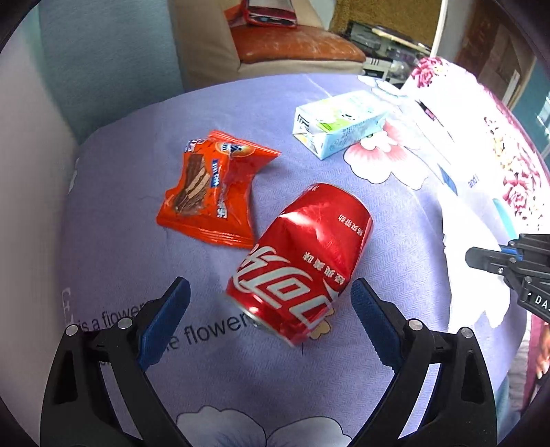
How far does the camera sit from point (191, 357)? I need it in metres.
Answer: About 0.122 metres.
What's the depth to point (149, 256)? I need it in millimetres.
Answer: It's roughly 153 millimetres from the lens.
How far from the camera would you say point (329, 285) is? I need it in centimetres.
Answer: 10.3 centimetres from the camera.
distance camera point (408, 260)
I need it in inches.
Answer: That's 6.3 inches.
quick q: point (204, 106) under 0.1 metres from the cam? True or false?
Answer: False.
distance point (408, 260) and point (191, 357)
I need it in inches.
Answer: It's about 7.7 inches.
